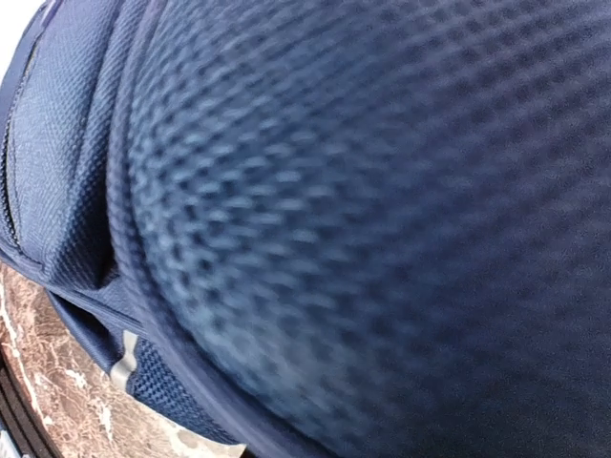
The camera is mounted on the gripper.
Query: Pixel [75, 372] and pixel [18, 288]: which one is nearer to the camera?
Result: pixel [75, 372]
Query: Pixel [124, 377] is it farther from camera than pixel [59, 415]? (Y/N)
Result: N
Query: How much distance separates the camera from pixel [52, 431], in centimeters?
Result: 20.1
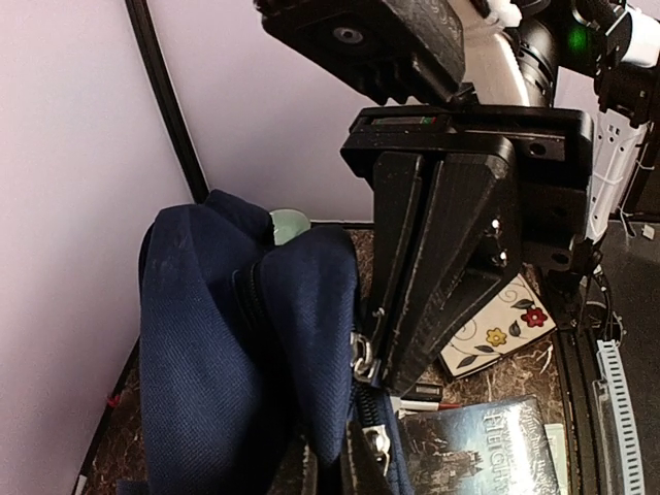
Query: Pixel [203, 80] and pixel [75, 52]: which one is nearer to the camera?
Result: pixel [75, 52]
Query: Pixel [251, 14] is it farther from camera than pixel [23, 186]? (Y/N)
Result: Y
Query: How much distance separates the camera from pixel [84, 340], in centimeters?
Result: 47.1
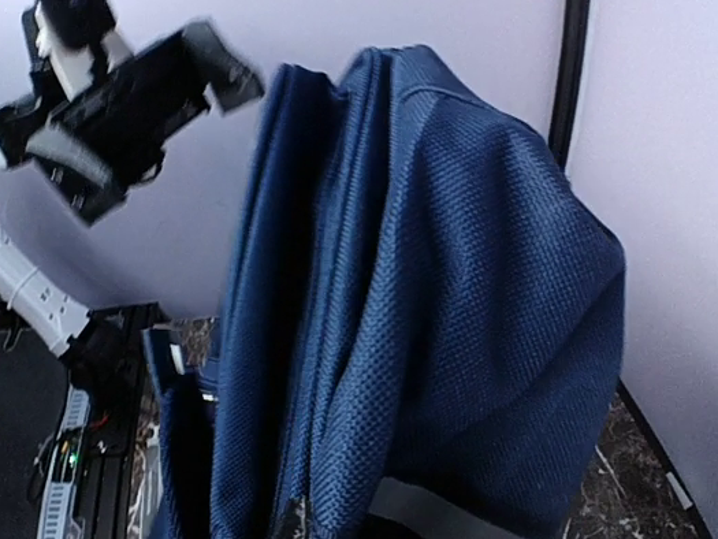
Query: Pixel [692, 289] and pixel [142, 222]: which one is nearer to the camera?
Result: pixel [692, 289]
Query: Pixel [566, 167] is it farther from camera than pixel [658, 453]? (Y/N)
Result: Y
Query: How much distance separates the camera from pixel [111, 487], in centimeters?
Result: 49.7
